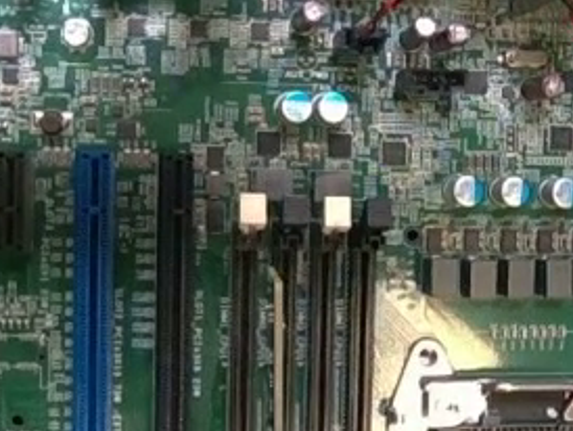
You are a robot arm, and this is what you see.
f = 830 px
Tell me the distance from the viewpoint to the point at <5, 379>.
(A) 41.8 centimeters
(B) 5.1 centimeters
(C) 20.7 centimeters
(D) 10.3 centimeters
C
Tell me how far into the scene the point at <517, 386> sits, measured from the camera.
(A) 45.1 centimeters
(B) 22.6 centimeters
B
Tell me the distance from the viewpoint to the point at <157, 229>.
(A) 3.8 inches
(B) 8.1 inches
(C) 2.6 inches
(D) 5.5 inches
B
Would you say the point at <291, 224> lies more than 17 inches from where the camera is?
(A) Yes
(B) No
B
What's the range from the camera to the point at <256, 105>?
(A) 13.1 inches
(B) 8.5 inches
B
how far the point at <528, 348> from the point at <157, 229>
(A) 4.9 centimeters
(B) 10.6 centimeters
B
